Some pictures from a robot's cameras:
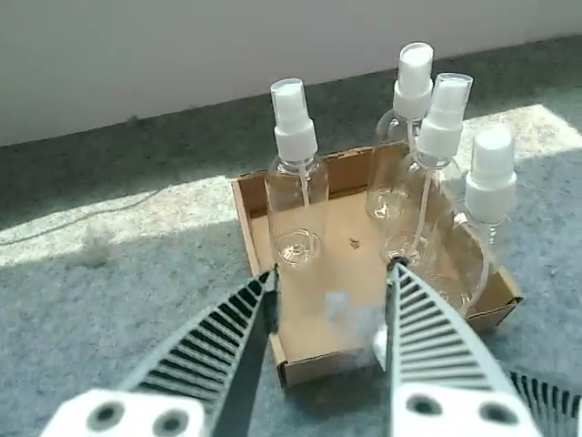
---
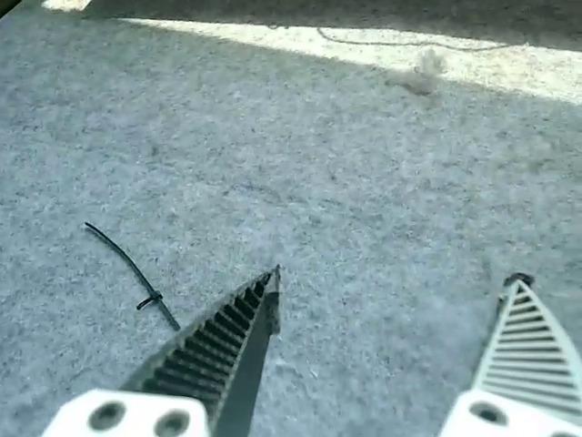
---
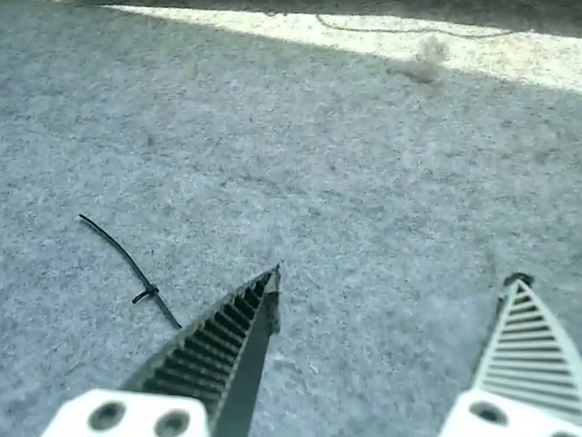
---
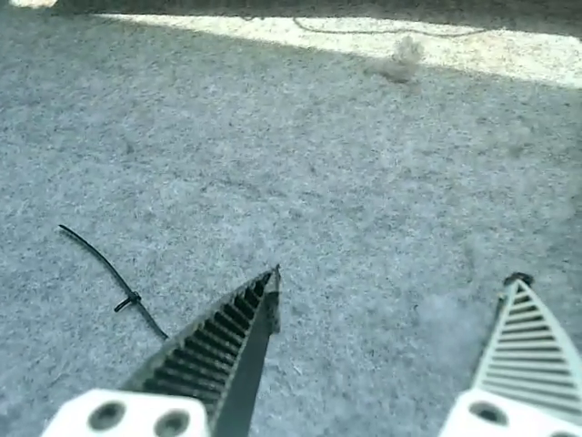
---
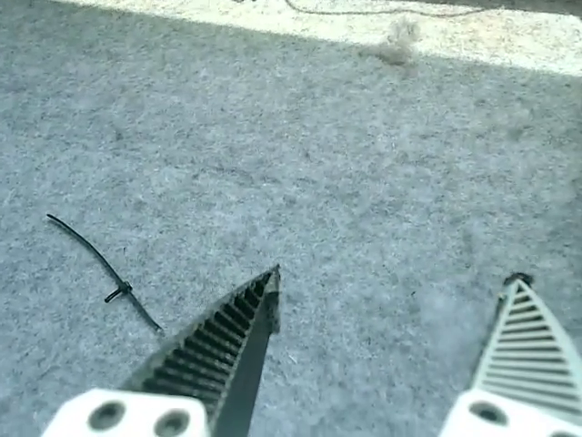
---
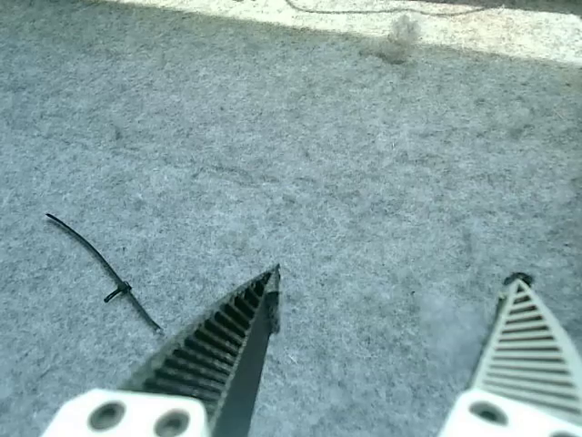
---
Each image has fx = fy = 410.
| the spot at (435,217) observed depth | 21.4 cm |
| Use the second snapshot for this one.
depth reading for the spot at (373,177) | 25.4 cm |
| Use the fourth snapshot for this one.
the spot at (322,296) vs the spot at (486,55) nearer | the spot at (322,296) |
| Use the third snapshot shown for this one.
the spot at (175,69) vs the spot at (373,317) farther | the spot at (175,69) |
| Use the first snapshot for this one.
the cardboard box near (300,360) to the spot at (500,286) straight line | 13.4 cm |
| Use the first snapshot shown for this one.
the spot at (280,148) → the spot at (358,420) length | 16.6 cm |
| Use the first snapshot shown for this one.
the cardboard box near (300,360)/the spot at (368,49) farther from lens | the spot at (368,49) |
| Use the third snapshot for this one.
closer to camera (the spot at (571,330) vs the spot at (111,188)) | the spot at (571,330) |
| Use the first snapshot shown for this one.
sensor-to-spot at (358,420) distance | 24.4 cm |
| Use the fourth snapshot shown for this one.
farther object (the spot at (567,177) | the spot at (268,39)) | the spot at (268,39) |
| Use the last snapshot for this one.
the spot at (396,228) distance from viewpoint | 21.3 cm |
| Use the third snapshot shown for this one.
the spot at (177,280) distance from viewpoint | 22.3 cm |
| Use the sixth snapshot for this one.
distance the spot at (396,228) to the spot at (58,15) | 34.4 cm |
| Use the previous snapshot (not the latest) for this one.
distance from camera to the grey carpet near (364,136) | 24.8 cm |
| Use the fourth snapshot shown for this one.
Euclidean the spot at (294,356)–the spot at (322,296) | 3.3 cm |
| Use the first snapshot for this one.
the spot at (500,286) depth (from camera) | 25.6 cm |
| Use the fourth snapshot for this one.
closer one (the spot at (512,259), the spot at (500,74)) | the spot at (512,259) |
